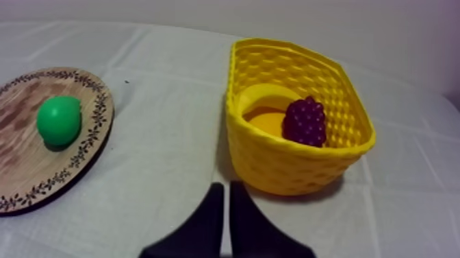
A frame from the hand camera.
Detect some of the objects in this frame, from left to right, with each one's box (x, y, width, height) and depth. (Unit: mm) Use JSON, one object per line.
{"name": "brown wooden plate", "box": [0, 67, 114, 148], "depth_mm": 263}
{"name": "green ball", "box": [36, 96, 45, 50], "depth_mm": 277}
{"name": "yellow basket", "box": [226, 38, 150, 158], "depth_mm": 267}
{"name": "yellow banana", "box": [235, 84, 66, 31], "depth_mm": 400}
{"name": "purple grape bunch", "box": [283, 96, 44, 52], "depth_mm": 368}

